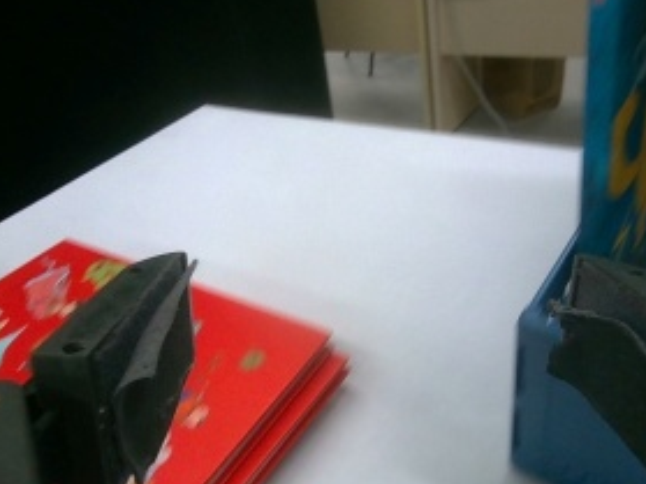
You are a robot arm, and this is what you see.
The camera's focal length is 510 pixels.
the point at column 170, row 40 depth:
1.41 metres
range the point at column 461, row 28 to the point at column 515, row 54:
0.18 metres
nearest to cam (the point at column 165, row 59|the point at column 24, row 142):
the point at column 24, row 142
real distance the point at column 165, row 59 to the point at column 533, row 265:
1.36 metres
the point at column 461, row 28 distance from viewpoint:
1.55 metres
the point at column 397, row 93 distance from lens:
2.28 metres
